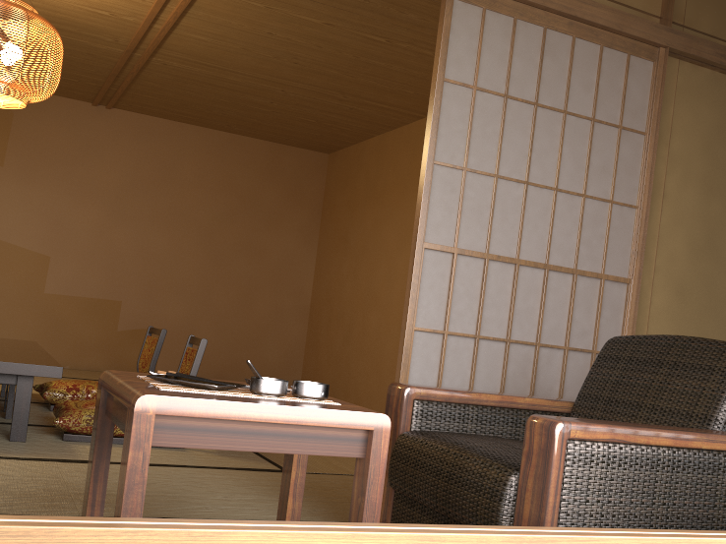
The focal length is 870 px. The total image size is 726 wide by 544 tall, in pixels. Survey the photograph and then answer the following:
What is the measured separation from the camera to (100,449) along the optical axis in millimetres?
2063

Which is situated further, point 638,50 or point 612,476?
point 638,50

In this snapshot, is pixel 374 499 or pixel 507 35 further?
pixel 507 35

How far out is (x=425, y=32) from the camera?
209 inches

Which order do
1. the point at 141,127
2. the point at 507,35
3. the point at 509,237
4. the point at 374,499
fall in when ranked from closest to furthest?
the point at 374,499 → the point at 509,237 → the point at 507,35 → the point at 141,127

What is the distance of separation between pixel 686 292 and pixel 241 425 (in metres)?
2.46

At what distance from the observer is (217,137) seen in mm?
8830

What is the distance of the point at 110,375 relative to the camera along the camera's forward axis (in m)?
2.04

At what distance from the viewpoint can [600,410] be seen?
8.65 ft

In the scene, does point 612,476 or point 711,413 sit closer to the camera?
point 612,476

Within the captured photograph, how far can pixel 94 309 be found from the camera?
328 inches

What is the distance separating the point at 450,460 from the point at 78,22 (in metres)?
4.84

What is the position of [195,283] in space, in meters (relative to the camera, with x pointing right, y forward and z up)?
(-1.66, 8.71, -0.12)

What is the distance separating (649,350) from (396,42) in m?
3.45

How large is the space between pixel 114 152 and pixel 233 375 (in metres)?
2.45

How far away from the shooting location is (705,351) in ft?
7.94

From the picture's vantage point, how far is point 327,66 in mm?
6245

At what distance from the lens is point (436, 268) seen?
365cm

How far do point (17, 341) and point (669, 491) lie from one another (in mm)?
4411

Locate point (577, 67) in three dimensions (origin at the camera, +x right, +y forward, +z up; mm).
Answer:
(1137, 4657, 1079)

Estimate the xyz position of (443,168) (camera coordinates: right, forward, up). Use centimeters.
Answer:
(35, 378, 44)

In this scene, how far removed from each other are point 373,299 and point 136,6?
3253mm

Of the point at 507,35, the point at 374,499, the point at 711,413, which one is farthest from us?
the point at 507,35
